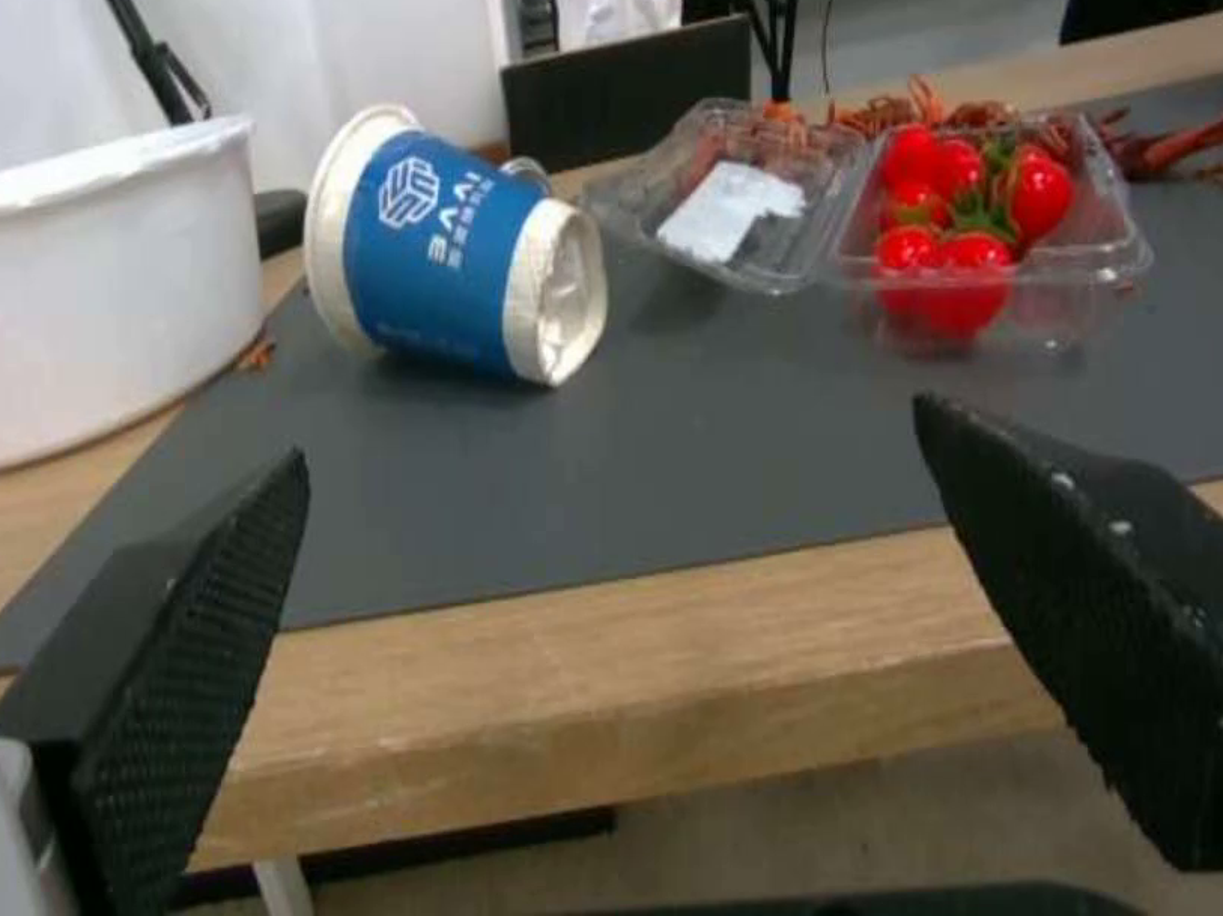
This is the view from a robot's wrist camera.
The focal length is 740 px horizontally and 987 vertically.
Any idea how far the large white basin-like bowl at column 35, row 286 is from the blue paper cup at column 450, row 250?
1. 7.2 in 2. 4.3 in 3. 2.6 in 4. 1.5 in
1
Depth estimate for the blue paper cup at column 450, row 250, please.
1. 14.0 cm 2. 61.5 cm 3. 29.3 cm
3
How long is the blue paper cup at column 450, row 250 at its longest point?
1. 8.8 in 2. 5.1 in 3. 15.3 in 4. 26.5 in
2
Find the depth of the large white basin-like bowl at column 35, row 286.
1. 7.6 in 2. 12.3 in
2
